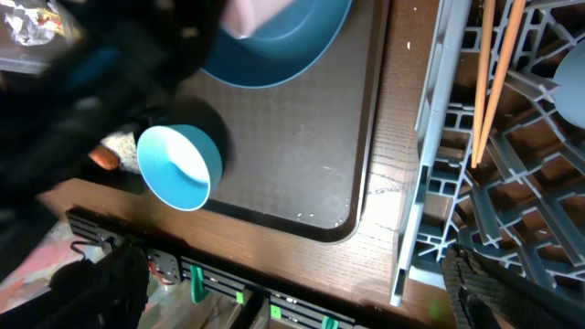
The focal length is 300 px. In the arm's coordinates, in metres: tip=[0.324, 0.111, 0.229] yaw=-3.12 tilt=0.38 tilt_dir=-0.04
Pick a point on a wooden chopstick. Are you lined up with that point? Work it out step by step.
Wooden chopstick: at (516, 13)
Going straight down, the gripper lands at: (380, 111)
Offset right in the picture ≈ 0.089 m
Offset up in the picture ≈ 0.086 m
Picture right, in the arm's axes = (cos(yaw), sin(yaw)) = (cos(-3.12), sin(-3.12)) = (-1.000, -0.022)
Picture up, in the arm's axes = (-sin(yaw), cos(yaw)) = (0.022, -1.000)
Move = offset right * picture right + offset up * picture up = 0.089 * (-1.000, -0.022) + 0.086 * (0.022, -1.000) = (-0.087, -0.088) m
Target = tip + move = (0.324, 0.111) + (-0.087, -0.088) = (0.237, 0.023) m
Length of the move = sqrt((-0.087)^2 + (-0.088)^2) = 0.124 m
Lined up (within 0.02 m)? 0.124 >= 0.02, so no
